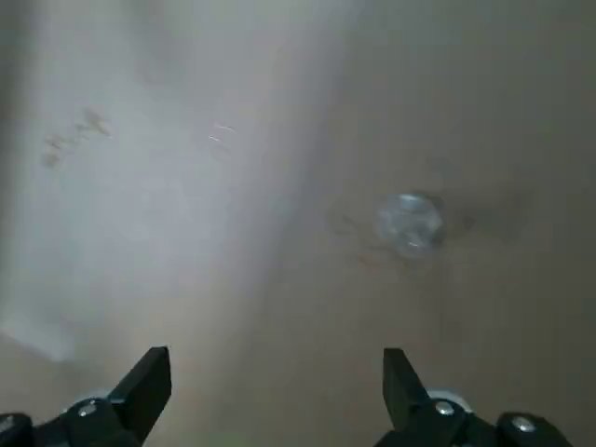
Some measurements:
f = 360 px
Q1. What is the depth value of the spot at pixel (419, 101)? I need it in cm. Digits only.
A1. 49.0

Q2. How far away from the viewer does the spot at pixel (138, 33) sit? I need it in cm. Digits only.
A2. 58.4

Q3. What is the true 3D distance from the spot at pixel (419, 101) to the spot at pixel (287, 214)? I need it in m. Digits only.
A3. 0.249

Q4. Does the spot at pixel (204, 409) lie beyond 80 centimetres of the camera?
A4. No.

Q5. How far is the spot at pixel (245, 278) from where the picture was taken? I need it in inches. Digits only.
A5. 23.6

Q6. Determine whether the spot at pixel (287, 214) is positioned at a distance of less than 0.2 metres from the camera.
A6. No.

